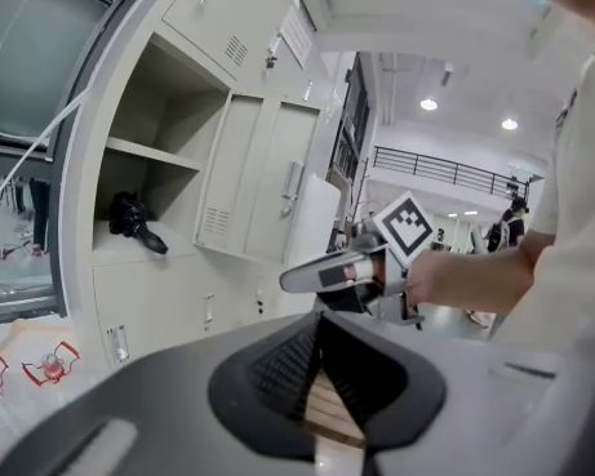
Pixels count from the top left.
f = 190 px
From the lens, the umbrella at (137, 219) is about 39 centimetres away.
The point at (407, 182) has a depth from the camera of 581 centimetres.
Of the point at (262, 177) and the point at (381, 69), the one nearer the lens is the point at (262, 177).
The z-distance from the camera to the point at (232, 70) is 39 centimetres.
Judging by eye, the point at (235, 150) is 45 centimetres from the camera.
Measured in 3D, the distance from the point at (407, 182) to the umbrella at (137, 219) is 702 centimetres.
Weighing the point at (314, 400) against the point at (340, 90) for camera distance, the nearer is the point at (314, 400).
